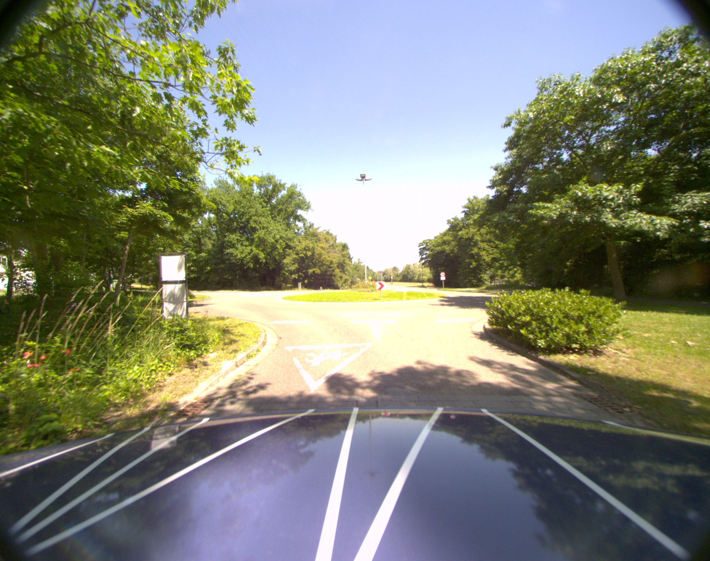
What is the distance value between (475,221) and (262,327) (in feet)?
43.0

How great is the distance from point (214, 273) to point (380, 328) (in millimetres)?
38660

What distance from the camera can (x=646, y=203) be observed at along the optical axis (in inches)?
500

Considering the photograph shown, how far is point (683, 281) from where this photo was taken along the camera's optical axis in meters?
13.0

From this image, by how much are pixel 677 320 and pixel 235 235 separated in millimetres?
41227

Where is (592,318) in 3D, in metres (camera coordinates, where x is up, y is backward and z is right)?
(-0.62, -4.42, 4.18)

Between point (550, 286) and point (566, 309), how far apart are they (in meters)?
20.9

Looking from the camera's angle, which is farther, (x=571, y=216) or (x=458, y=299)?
(x=458, y=299)

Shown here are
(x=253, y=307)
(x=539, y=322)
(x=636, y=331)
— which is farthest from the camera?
(x=253, y=307)

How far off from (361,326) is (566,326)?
5.35m

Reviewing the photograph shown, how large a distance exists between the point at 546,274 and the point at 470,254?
45.6ft

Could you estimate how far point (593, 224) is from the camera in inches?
335

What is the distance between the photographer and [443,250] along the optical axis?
43.9m

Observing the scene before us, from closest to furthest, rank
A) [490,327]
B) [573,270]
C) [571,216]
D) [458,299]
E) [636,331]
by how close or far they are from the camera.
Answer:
1. [490,327]
2. [636,331]
3. [571,216]
4. [458,299]
5. [573,270]

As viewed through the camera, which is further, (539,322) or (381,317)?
(381,317)

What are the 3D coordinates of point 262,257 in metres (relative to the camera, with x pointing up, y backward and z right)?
(3.54, -34.26, -12.89)

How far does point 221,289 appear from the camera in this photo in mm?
40039

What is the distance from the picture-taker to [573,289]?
19.3 meters

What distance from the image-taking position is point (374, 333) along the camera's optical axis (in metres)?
7.51

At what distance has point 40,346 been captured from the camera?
16.2 ft

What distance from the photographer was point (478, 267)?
3621cm

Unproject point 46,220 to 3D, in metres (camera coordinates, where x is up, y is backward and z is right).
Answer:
(1.12, -4.48, -5.57)

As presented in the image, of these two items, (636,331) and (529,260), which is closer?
(636,331)
